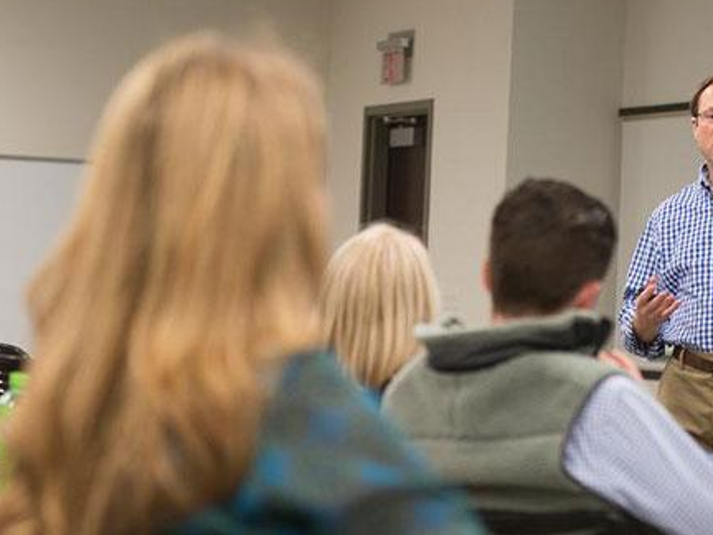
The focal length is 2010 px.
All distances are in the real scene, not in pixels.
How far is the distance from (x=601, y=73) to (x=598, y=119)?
0.86 feet

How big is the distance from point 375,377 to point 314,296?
1.79 metres

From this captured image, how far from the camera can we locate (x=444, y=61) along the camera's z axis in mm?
11469

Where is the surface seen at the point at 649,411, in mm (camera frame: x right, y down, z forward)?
(377, 186, 2578)

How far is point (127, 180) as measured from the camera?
1417 millimetres

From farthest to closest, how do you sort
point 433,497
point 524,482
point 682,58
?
1. point 682,58
2. point 524,482
3. point 433,497

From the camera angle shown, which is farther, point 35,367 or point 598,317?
point 598,317

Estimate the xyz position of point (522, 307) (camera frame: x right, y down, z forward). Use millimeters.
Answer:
(228, 56, 2754)

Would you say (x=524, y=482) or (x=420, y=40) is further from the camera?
(x=420, y=40)

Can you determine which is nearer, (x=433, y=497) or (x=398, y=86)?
(x=433, y=497)

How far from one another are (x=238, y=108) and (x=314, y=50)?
36.3 ft

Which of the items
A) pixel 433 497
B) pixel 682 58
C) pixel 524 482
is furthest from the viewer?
pixel 682 58

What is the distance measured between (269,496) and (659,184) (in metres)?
9.59

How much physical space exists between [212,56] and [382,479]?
0.33 metres

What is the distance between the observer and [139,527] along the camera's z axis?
1360 millimetres

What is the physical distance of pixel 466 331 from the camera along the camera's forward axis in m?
2.56

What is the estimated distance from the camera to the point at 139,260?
4.62 ft

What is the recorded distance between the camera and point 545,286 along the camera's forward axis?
8.96 feet

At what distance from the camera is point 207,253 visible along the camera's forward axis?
1.38 meters

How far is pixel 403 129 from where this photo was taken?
12125mm

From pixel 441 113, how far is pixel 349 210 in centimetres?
133

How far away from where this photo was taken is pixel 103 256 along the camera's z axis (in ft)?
4.62

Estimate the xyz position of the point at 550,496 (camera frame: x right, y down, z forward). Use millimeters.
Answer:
(246, 289, 2540)
